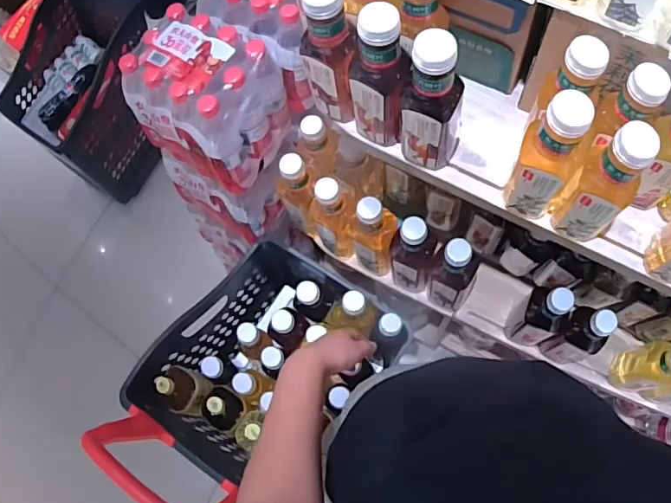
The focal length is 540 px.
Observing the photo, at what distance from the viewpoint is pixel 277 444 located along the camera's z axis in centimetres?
48.7

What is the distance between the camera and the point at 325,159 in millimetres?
899

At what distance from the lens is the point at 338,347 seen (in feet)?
2.028

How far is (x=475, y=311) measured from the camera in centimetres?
98.1

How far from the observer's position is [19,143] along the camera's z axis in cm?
159.9

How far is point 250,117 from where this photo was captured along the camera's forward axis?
802 millimetres

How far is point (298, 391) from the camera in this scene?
537 millimetres

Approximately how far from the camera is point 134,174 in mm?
1555

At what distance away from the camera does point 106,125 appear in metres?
1.370
